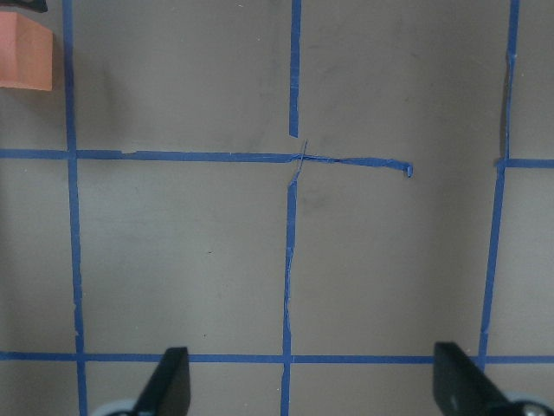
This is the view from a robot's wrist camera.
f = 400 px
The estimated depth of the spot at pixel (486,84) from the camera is 444 mm.
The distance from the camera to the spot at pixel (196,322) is 478 mm.
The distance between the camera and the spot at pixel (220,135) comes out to 446 mm.
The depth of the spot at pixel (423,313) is 483 mm.
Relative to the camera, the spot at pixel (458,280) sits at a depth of 478 mm.
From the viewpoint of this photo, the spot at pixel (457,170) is 458 mm away.
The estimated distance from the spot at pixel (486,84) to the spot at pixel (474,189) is 117 mm.
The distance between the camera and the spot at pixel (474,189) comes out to 462 mm.
